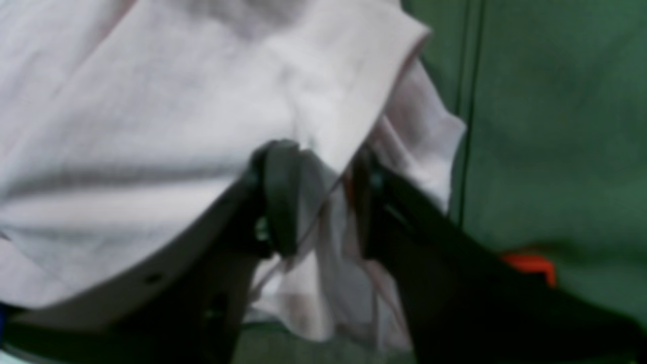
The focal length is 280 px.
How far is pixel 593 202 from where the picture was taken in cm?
11.5

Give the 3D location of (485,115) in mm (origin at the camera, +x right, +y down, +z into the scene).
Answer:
(69, -29, 118)

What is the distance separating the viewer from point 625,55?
10.8 cm

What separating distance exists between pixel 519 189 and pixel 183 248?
129 millimetres

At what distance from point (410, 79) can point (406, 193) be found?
5.7 cm

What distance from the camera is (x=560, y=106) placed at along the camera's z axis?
113 millimetres

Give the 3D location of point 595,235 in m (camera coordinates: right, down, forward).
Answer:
(0.115, 0.023, 0.116)

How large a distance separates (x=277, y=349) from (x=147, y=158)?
4.36 inches

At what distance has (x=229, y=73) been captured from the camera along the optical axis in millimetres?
121

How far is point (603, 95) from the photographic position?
110 mm

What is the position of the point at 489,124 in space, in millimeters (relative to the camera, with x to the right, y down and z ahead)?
(70, -25, 118)

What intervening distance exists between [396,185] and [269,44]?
0.261 ft

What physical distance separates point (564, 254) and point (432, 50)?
0.10m

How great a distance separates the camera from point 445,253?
0.210 feet

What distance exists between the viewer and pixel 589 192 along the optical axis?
0.12 m

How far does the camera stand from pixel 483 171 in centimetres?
12.0

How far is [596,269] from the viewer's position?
0.12 metres

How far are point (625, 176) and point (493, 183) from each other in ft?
0.17
